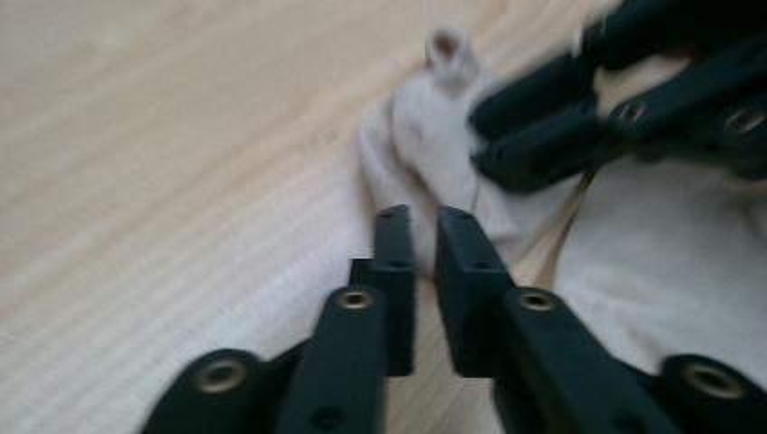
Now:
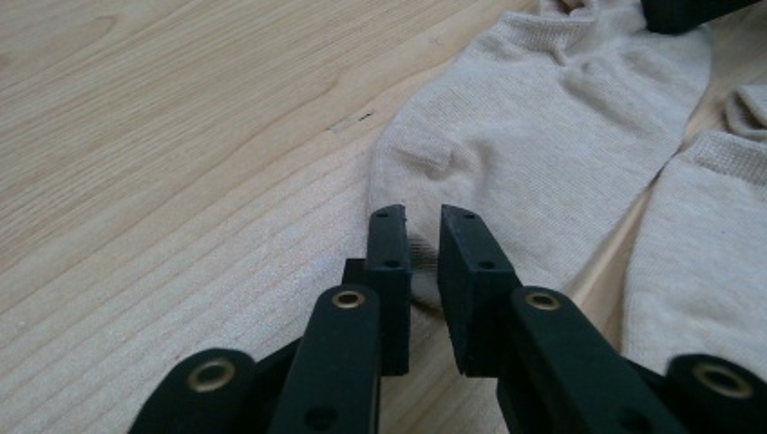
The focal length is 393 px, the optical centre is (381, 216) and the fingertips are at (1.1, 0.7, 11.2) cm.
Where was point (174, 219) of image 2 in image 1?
[154, 235]
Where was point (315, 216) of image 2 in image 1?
[286, 229]
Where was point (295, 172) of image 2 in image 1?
[268, 190]
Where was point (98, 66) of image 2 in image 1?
[79, 93]
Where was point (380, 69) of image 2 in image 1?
[344, 92]
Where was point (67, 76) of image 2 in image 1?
[49, 104]
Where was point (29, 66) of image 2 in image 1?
[12, 94]
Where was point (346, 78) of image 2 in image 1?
[313, 101]
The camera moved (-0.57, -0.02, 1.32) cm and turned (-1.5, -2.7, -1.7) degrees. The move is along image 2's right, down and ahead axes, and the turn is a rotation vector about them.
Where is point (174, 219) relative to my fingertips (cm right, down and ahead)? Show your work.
Same point in image 1: (154, 235)
Lens distortion: small
Without the rotation = (154, 235) rotated by (1.5, 2.7, 1.7) degrees = (178, 218)
Parallax in x = 178 - 174 = 4 px, too small to triangulate
Depth by eye ≈ 12.0 cm
Right of the camera = (x - centre x) · depth / focal length = (174 - 381) · 12.0 / 393 = -6.3 cm
Down from the camera = (y - centre y) · depth / focal length = (219 - 216) · 12.0 / 393 = 0.1 cm
From the fingertips = (right, down, depth) - fingertips = (-6.3, 0.1, 12.0) - (1.1, 0.7, 11.2) = (-7.4, -0.6, 0.8) cm
If I closed now, would that point be between the fingertips? no
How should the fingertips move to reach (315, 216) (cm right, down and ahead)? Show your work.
Same point in image 1: (286, 229)
Lens distortion: small
Without the rotation = (286, 229) rotated by (1.5, 2.7, 1.7) degrees = (305, 216)
Parallax in x = 305 - 315 = -10 px
Pixels from centre = 305 - 381 = -76 px
Depth = (focal length · move right - pixels from centre · move ahead) / parallax = (393 · (-0.57) - (-76) · 1.32) / (-10) = (-224.01 - (-100.32)) / (-10) = -123.69 / (-10) = 12.4 cm
Right of the camera = (x - centre x) · depth / focal length = (315 - 381) · 12.4 / 393 = -2.1 cm
Down from the camera = (y - centre y) · depth / focal length = (216 - 216) · 12.4 / 393 = 0.0 cm
From the fingertips = (right, down, depth) - fingertips = (-2.1, 0.0, 12.4) - (1.1, 0.7, 11.2) = (-3.2, -0.7, 1.2) cm
If I closed now, would that point be between the fingertips? maybe
